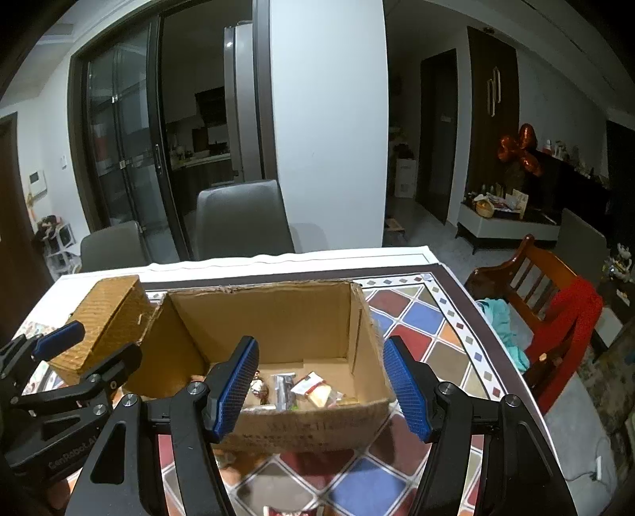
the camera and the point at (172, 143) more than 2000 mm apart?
yes
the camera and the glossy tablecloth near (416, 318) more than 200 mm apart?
yes
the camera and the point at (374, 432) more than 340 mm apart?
no
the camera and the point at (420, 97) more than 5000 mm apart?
no
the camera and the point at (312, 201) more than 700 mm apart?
yes
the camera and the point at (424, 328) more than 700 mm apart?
no
